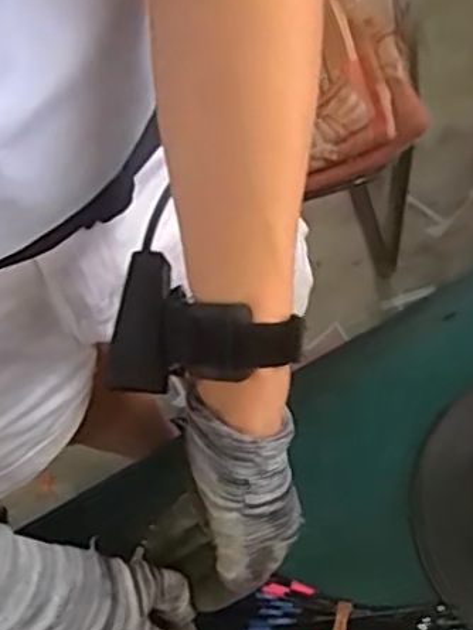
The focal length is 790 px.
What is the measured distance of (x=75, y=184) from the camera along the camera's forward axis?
400 millimetres

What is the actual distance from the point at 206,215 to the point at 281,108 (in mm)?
55

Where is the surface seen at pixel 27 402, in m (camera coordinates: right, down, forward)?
(-0.146, 0.064, 0.576)

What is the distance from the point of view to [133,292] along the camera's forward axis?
16.31 inches

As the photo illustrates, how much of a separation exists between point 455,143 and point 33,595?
49.01 inches

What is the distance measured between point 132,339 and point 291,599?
0.183 metres

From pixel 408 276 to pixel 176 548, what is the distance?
989mm

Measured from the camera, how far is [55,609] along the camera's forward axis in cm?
36.2

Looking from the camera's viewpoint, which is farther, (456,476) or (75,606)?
(456,476)

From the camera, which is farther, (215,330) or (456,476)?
(456,476)

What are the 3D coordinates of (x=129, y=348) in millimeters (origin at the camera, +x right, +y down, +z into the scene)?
(-53, 19, 415)

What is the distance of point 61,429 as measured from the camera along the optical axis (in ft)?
2.072

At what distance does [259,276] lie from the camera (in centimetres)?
36.4

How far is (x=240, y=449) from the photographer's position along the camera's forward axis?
1.228 ft

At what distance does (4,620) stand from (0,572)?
23 mm

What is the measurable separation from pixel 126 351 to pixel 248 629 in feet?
0.596

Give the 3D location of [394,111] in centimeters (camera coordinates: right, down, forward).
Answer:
(16.7, -20.8, 85.8)

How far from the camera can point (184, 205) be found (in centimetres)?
37.3

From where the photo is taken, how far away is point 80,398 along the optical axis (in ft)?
2.054

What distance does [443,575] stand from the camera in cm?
45.4
